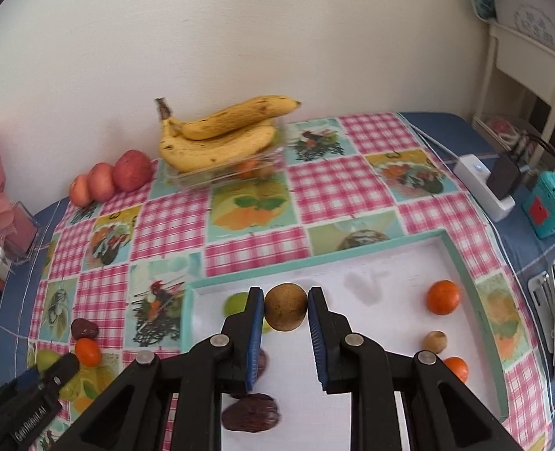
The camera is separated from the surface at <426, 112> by 0.435 metres.
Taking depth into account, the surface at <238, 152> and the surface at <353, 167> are 0.171 metres apart.
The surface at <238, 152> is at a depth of 0.315 metres.
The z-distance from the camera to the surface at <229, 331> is 0.084 metres.
